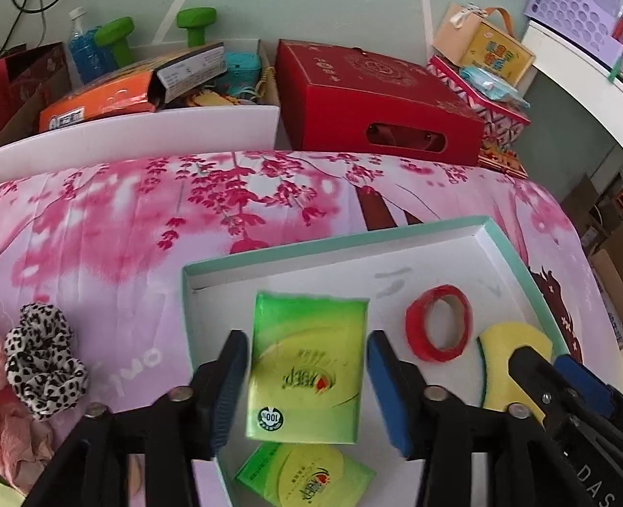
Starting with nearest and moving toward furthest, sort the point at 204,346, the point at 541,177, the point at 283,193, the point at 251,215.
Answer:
the point at 204,346
the point at 251,215
the point at 283,193
the point at 541,177

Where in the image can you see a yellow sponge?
(499,369)

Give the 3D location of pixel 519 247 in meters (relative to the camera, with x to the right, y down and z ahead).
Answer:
(0.252, -0.009, 0.297)

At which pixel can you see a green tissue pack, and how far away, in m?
(306,372), 0.110 m

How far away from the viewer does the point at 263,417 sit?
0.342ft

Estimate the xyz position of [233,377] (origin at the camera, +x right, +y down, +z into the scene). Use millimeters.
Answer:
(-26, 41, 90)

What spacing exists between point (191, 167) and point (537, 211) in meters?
0.48

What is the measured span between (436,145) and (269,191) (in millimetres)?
320

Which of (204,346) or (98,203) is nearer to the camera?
(204,346)

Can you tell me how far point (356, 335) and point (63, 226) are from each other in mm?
263

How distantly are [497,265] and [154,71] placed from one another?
40.8cm

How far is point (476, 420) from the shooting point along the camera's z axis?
0.07 m

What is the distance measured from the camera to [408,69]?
499 mm

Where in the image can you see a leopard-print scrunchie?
(43,359)

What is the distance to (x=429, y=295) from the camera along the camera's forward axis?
0.699 feet

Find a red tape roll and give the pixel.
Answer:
(439,330)

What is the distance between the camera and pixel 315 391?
0.11 m

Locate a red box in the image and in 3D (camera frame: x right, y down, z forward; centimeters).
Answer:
(374, 104), at (8.7, -20.7, 36.8)

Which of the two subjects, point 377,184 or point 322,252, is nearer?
point 322,252

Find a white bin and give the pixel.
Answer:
(132,142)

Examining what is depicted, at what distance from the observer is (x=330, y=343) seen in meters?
0.11

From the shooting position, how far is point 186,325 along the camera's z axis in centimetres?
15.7

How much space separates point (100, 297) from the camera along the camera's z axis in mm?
177
